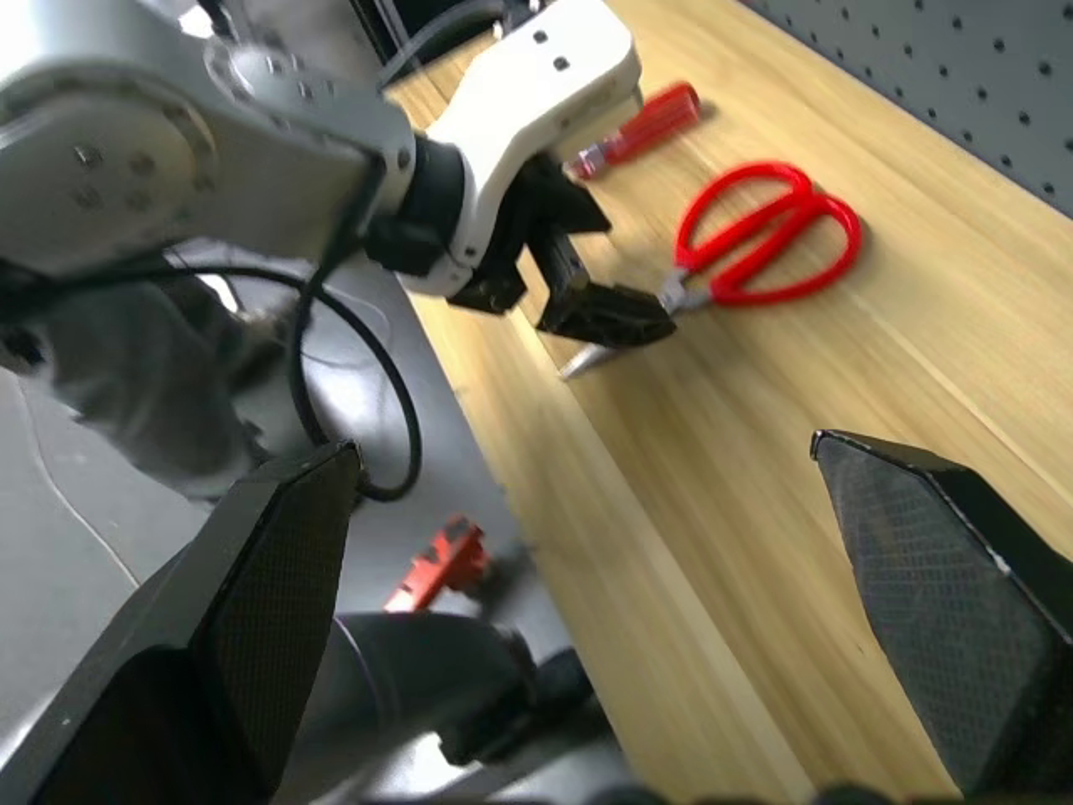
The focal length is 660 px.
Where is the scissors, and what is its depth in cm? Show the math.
Location: (802, 205)
Edges: (675, 242), (861, 223)
Span in the image = sqrt((861 - 675)**2 + (242 - 223)**2) = 187 px
True span ~ 8.9 cm
Distance from the camera = focal length * true span / span in the image = 660 * 8.9 / 187 = 31.4 cm
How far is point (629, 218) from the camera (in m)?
0.371
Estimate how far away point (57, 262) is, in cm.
18.7
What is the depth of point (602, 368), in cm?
32.8
